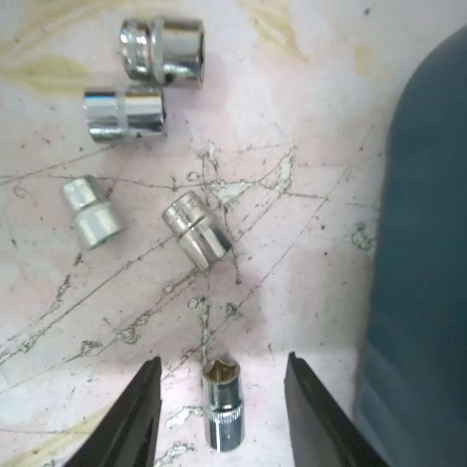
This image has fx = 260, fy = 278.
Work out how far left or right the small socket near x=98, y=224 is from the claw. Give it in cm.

4.5 cm to the left

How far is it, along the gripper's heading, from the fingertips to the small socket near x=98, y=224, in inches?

Approx. 0.8 in

